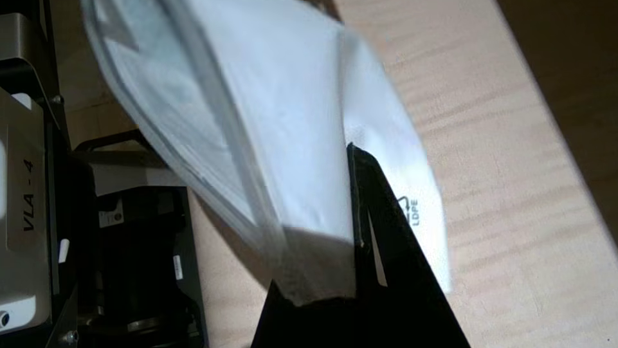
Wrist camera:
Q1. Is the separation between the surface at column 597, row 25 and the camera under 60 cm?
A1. yes

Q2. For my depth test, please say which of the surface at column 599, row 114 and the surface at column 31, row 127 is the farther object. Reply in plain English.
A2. Between the surface at column 599, row 114 and the surface at column 31, row 127, the more distant from the lens is the surface at column 31, row 127.

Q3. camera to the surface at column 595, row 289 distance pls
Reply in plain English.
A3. The distance from the camera to the surface at column 595, row 289 is 19.9 cm.

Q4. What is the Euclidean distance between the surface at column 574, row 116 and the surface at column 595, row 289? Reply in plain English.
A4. The 3D distance between the surface at column 574, row 116 and the surface at column 595, row 289 comes to 9.3 cm.

